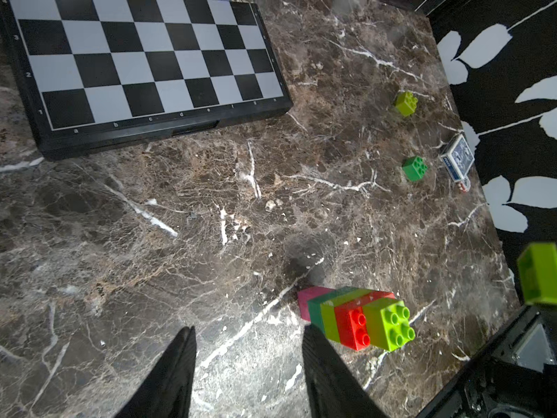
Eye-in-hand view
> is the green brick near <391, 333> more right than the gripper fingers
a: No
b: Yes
b
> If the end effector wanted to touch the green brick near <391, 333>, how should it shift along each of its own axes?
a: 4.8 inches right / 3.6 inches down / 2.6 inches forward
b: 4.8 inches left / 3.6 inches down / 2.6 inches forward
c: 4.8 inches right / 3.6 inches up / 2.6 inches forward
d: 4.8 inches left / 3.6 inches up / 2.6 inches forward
a
